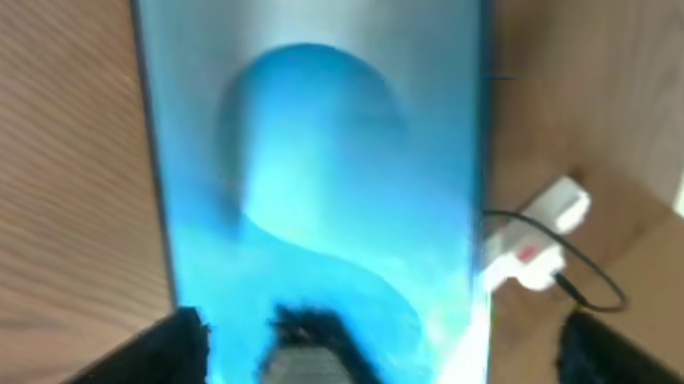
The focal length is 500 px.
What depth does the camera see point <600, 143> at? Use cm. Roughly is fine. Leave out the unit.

46

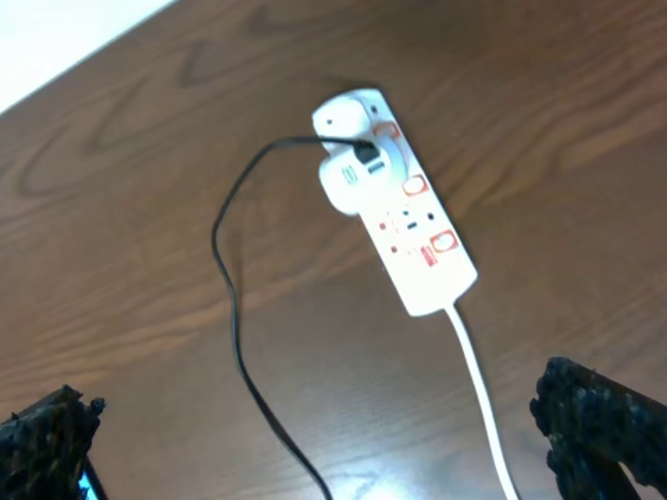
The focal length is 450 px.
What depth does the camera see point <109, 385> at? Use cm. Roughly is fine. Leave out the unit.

46

